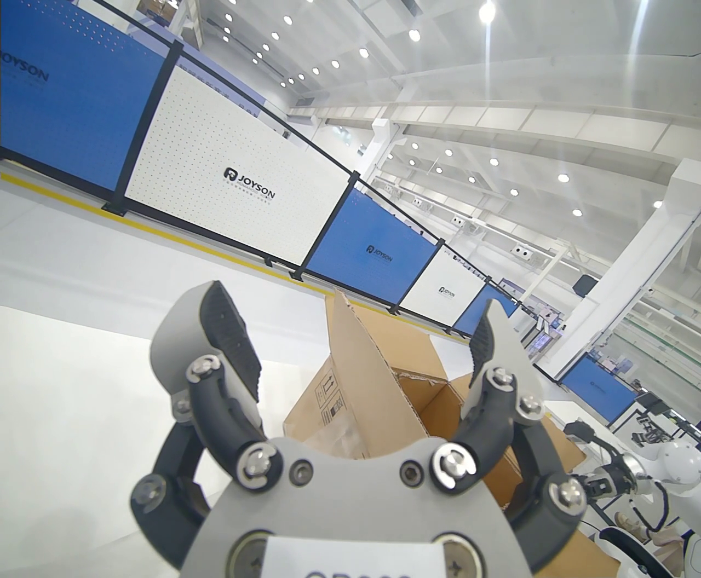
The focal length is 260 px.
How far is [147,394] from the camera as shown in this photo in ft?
1.119

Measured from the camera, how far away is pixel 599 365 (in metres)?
5.852

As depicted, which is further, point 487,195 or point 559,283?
point 487,195

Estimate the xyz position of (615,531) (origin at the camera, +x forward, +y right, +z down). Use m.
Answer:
(1.222, 1.442, 1.355)

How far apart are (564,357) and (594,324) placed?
0.992m

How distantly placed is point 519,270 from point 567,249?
1.329 m

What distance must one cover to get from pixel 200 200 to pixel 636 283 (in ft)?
25.186

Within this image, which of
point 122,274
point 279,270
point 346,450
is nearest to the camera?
point 346,450

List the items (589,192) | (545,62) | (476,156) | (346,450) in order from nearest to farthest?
(346,450) < (545,62) < (589,192) < (476,156)

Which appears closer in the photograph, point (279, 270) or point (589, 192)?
point (279, 270)

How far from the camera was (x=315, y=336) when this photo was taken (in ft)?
6.549

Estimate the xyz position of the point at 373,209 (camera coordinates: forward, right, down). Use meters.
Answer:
(2.674, 0.163, -0.816)

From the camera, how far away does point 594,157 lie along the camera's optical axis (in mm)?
5935

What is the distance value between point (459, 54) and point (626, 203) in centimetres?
567.1

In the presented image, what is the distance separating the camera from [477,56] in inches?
234.00

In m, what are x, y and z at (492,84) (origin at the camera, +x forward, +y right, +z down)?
(6.393, 3.454, -5.274)

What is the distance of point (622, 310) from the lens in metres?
5.202

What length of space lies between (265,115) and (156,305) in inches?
62.20

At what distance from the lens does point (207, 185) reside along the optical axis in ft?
6.439

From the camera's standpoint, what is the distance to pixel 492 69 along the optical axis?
6039mm

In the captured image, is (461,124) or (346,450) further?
(461,124)

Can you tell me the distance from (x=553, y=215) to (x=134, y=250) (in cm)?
989.7

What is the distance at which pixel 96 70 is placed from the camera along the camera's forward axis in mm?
1365
